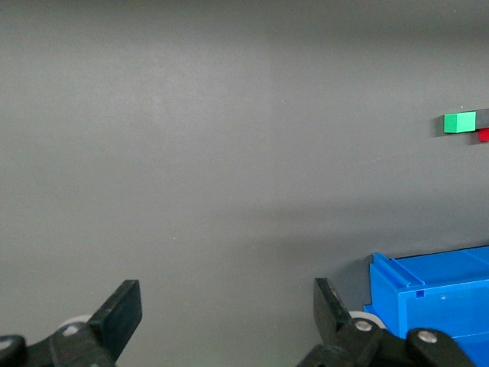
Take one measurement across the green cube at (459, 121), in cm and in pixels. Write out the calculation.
Physical span ≈ 3.5 cm
Endpoints: (459, 113), (461, 132)
Span in the image = √((461 - 459)² + (132 - 113)²) = 19 px
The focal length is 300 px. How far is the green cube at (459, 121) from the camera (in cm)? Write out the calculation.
Distance = focal length × physical span / span in the image = 300 × 3.5 / 19 = 55.3 cm
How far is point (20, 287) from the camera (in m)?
0.597
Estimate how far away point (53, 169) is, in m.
0.561
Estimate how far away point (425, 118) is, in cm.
56.9
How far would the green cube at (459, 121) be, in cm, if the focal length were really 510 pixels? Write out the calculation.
Distance = focal length × physical span / span in the image = 510 × 3.5 / 19 = 93.9 cm
